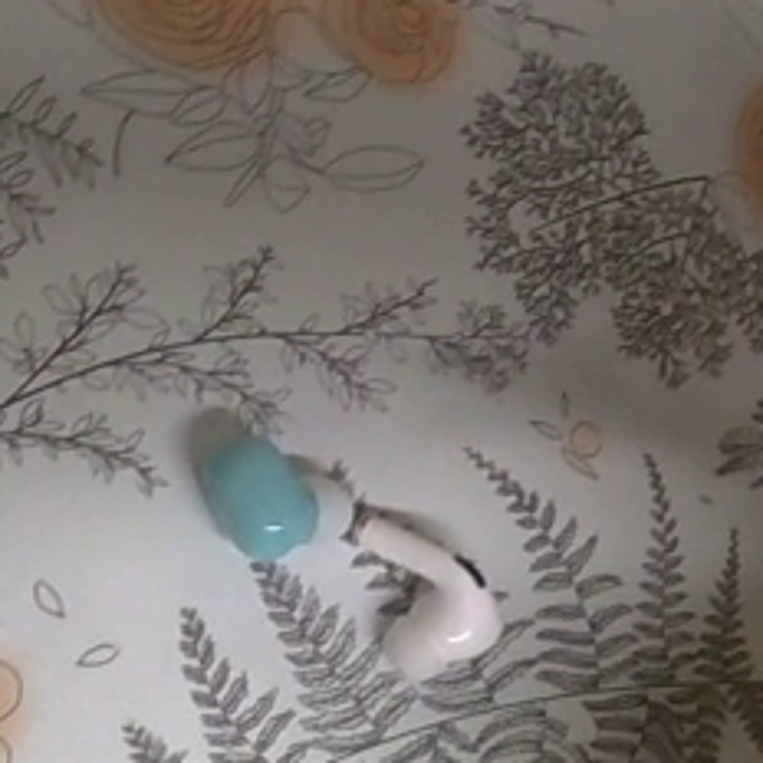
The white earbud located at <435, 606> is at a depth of 9.1 inches.
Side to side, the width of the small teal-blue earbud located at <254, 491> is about 0.9 inches.
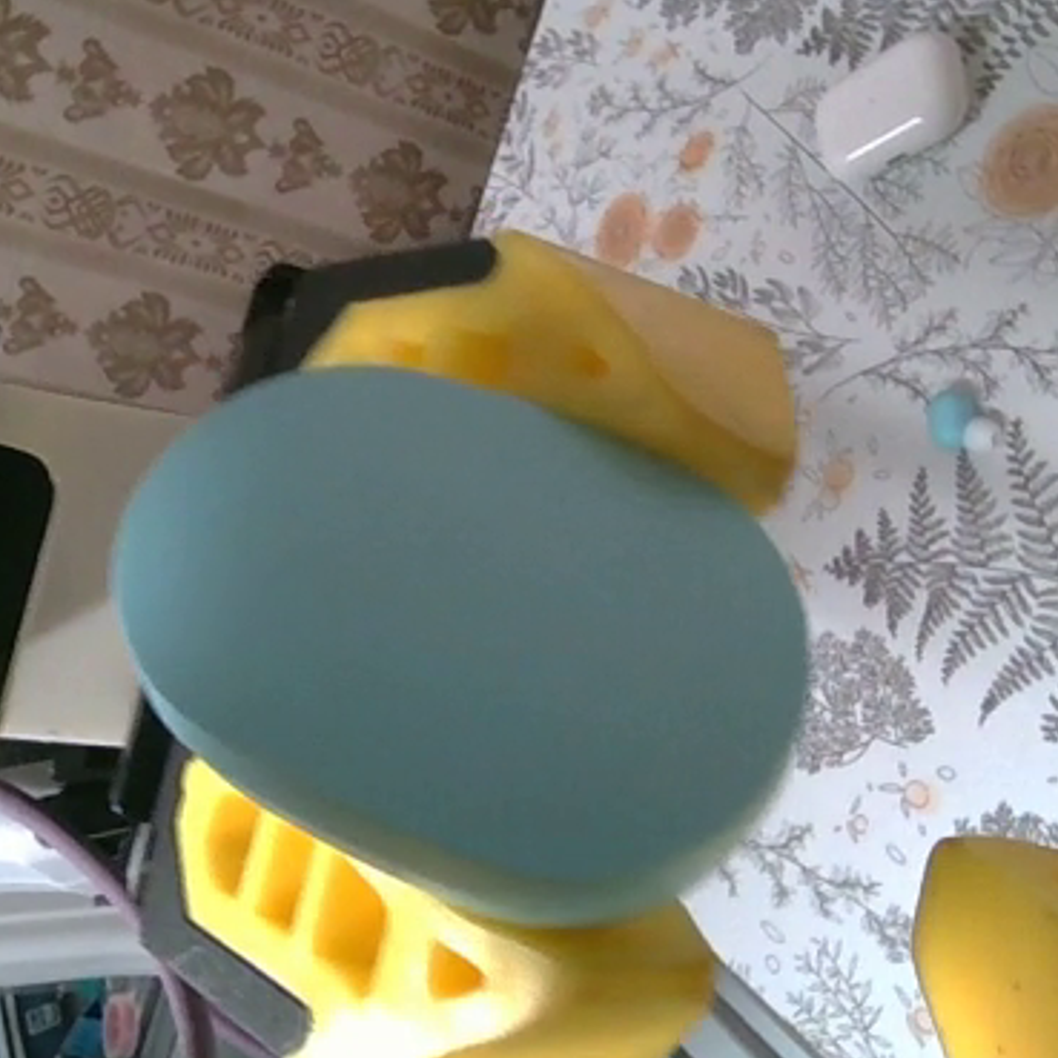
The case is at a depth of 3.3 inches.
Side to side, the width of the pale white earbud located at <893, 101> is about 1.6 inches.
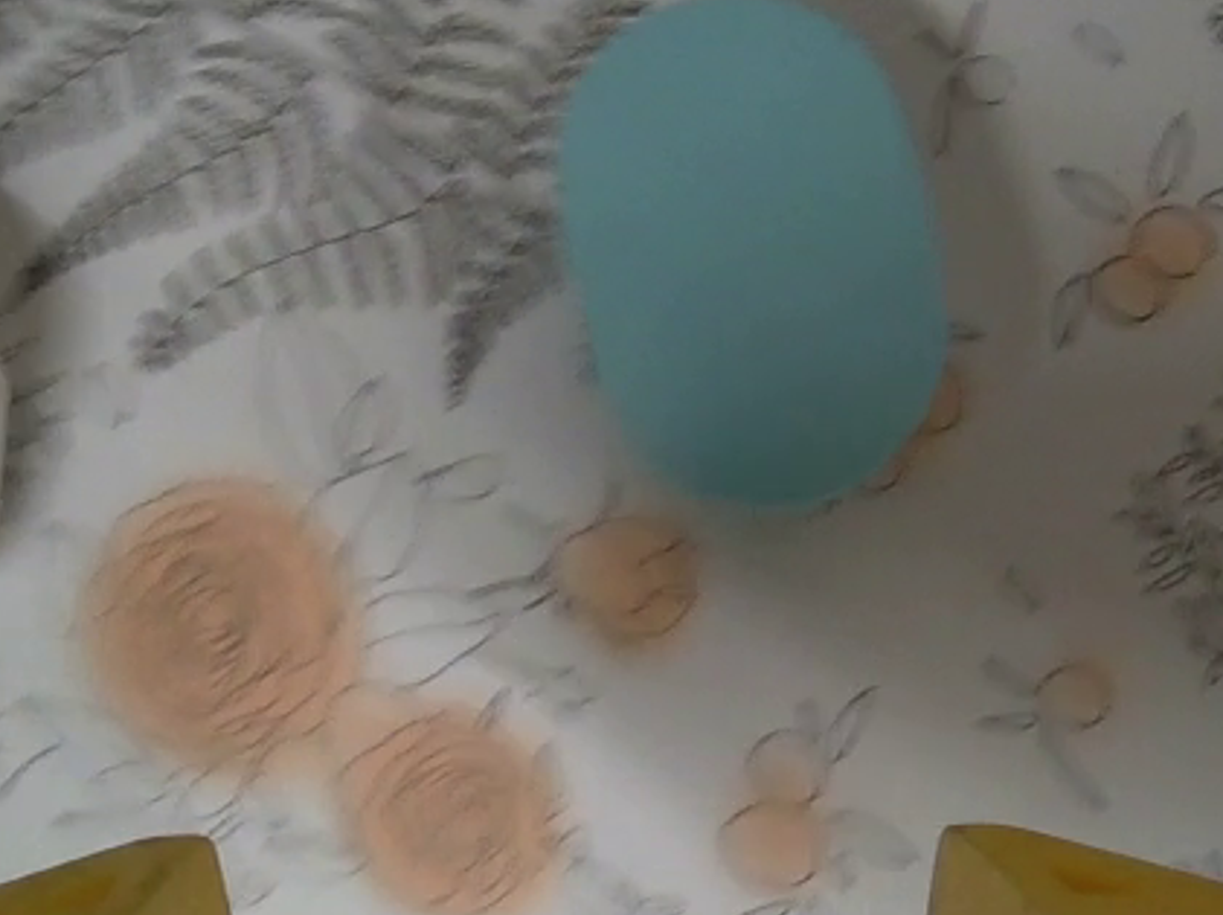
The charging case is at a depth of 5.0 inches.
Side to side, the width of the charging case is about 1.6 inches.
